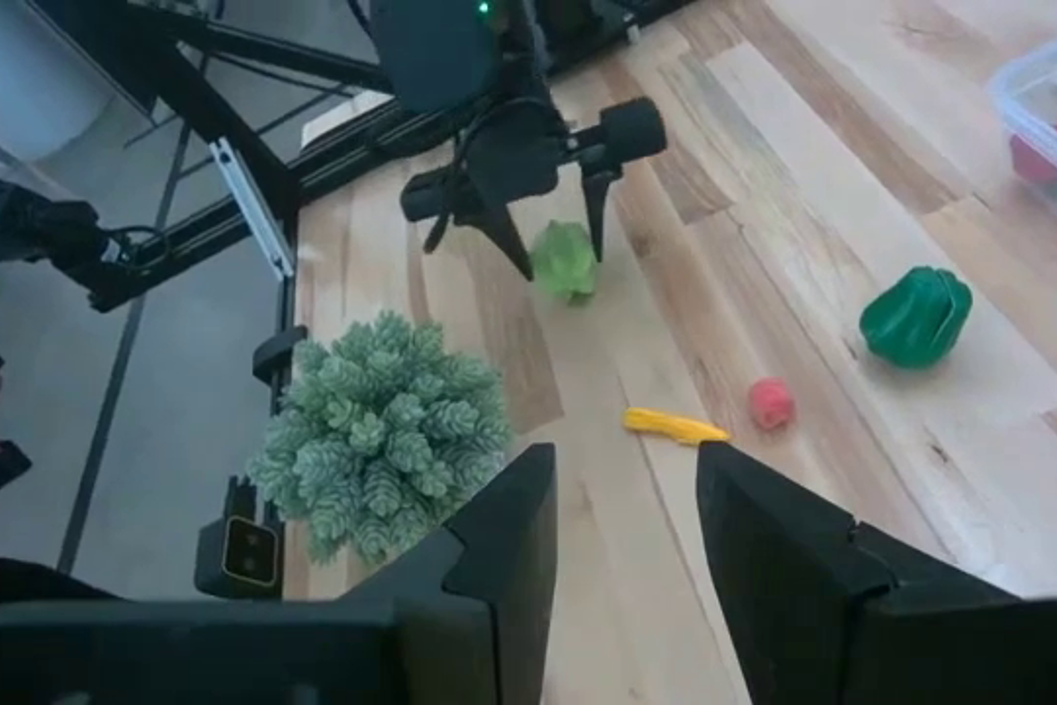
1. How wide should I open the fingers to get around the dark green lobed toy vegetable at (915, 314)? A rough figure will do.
About 5 centimetres, judging by the image.
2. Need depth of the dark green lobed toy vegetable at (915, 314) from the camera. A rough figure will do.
About 33 centimetres from the camera.
